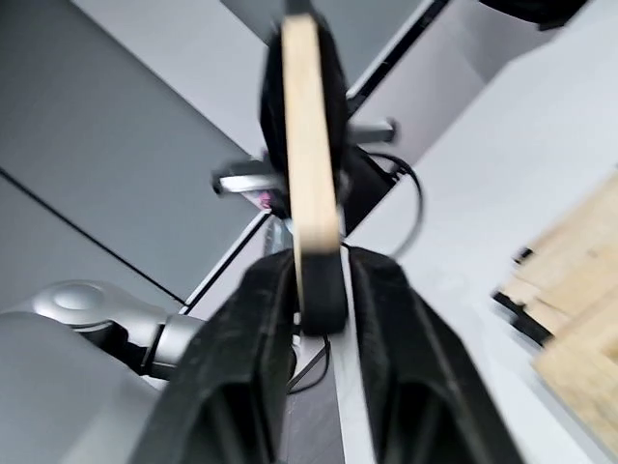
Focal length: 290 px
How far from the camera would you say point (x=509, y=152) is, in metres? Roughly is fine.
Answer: about 0.43 metres
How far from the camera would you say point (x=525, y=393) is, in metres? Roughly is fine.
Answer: about 0.20 metres
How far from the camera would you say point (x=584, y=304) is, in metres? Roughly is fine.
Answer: about 0.19 metres
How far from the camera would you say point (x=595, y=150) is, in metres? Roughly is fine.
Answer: about 0.29 metres
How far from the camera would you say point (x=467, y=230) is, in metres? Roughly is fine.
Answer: about 0.38 metres
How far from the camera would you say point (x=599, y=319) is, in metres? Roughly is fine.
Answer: about 0.17 metres
